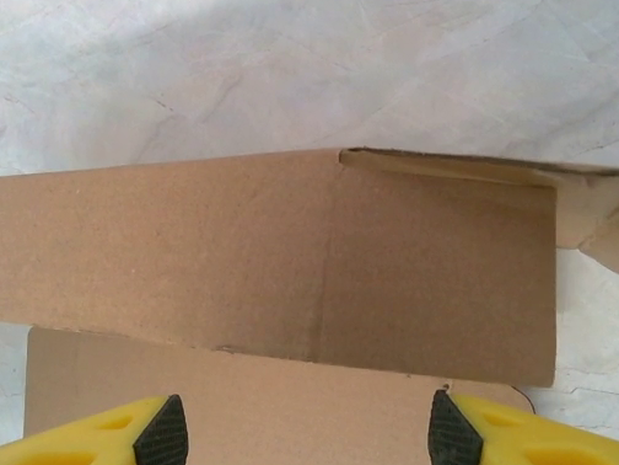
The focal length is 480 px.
the surface at x=170, y=32 farther than the surface at x=362, y=22 by: 0.07 meters
depth to the surface at x=574, y=303: 0.23 meters
camera depth of the surface at x=561, y=417: 0.23 meters
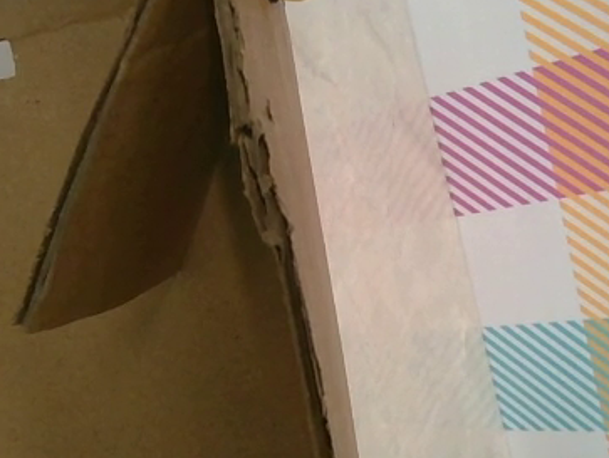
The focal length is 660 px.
depth to the surface at x=534, y=396: 0.48 meters
camera depth of the surface at x=311, y=94: 0.37 meters
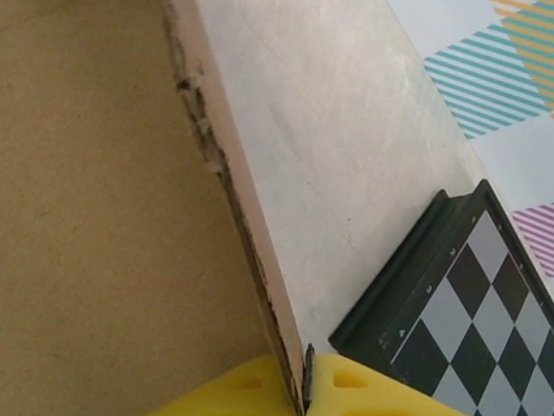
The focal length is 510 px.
depth to the surface at x=315, y=376: 0.08 meters
camera depth of the surface at x=310, y=147: 0.35 meters
